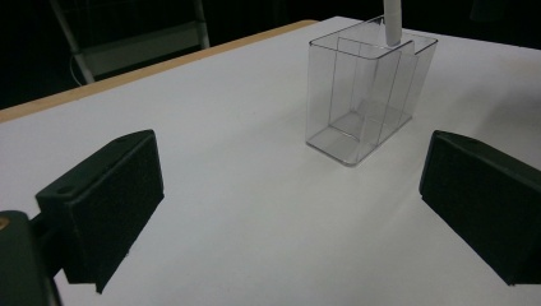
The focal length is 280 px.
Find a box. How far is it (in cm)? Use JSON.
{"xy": [364, 96], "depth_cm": 21.6}
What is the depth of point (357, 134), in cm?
24.0
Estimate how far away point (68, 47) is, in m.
1.490
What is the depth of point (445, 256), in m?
0.185
